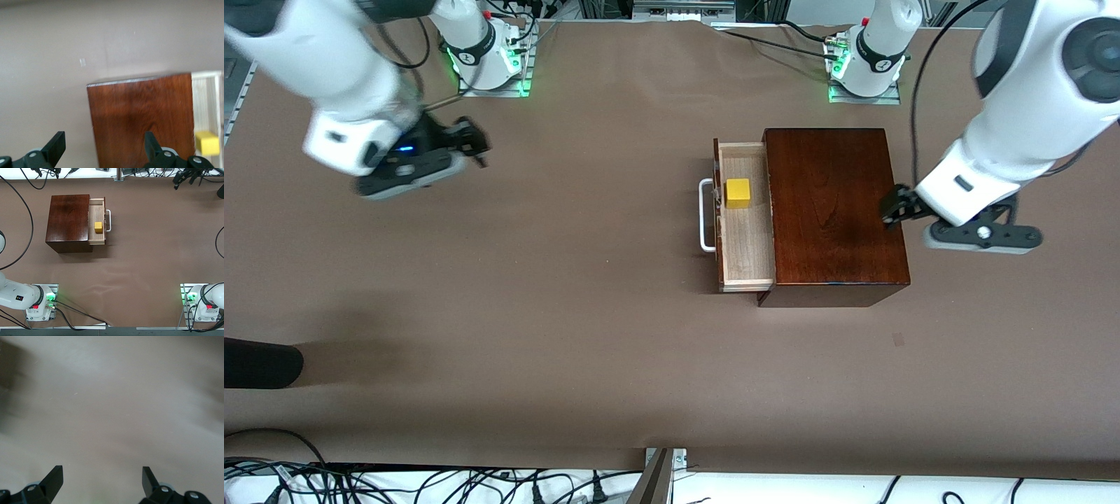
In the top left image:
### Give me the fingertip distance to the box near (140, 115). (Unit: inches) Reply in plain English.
About 7.5 inches straight-line.

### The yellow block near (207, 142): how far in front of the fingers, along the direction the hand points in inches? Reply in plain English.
About 8.2 inches.

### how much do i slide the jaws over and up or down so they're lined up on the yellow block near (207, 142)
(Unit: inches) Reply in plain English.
About 10.9 inches to the right and 4.7 inches down.

